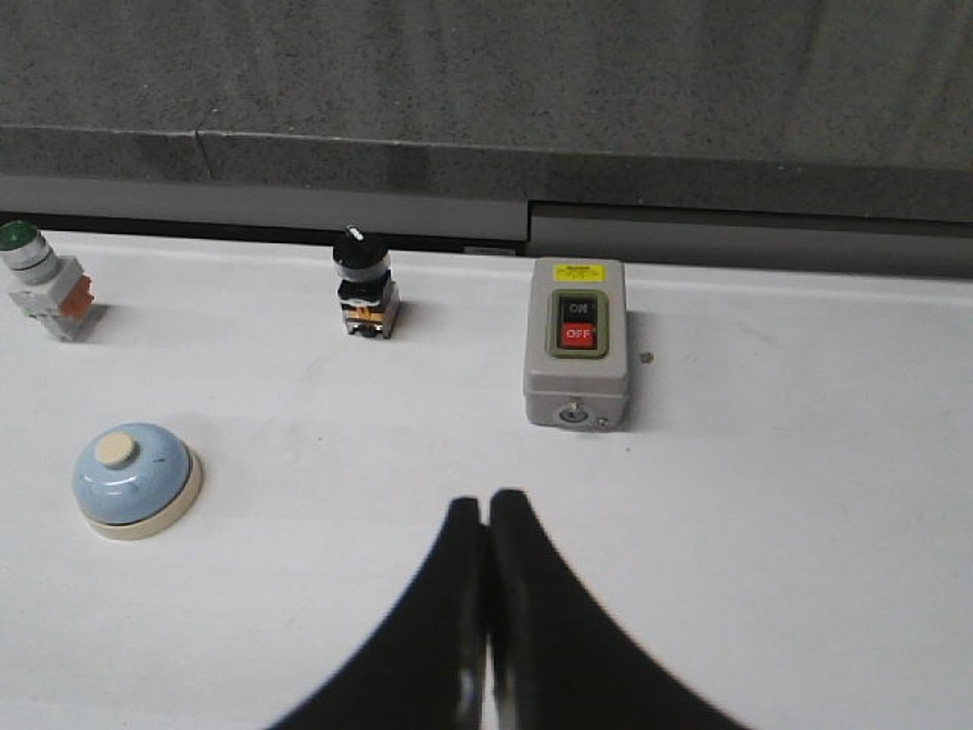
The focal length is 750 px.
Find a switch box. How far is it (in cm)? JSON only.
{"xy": [575, 364], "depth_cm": 41.8}
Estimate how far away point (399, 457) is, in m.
0.439
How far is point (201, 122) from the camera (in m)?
0.512
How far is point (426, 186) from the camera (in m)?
0.513
